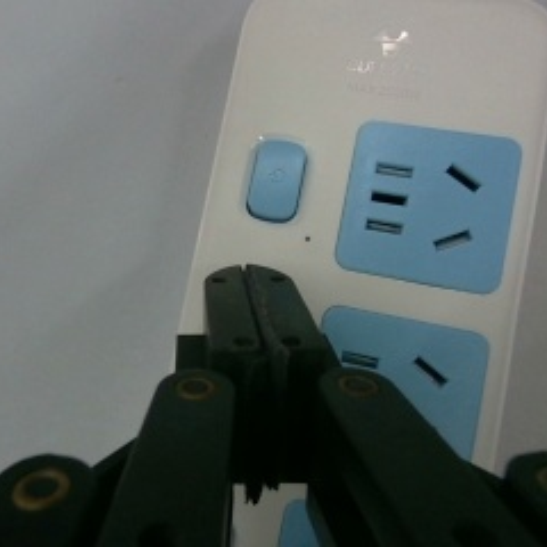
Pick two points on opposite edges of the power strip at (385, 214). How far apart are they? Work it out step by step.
True span ≈ 7.1 cm
Endpoints: (211, 187), (526, 237)
Span in the image = √((526 − 211)² + (237 − 187)²) = 319 px
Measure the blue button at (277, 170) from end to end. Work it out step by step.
True span ≈ 1.8 cm
Endpoints: (269, 219), (283, 143)
Span in the image = √((283 − 269)² + (219 − 143)²) = 77 px
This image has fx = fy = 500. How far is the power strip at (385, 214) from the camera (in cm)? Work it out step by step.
Depth = focal length × true span ÷ span in the image = 500 × 7.1 ÷ 319 = 11.1 cm
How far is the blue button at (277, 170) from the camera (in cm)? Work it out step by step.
Depth = focal length × true span ÷ span in the image = 500 × 1.8 ÷ 77 = 11.7 cm
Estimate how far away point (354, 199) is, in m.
0.114
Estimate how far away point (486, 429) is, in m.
0.105
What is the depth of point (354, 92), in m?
0.116
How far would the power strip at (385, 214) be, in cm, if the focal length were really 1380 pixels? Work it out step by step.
Depth = focal length × true span ÷ span in the image = 1380 × 7.1 ÷ 319 = 30.7 cm
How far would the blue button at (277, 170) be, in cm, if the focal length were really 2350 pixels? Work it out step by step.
Depth = focal length × true span ÷ span in the image = 2350 × 1.8 ÷ 77 = 54.9 cm
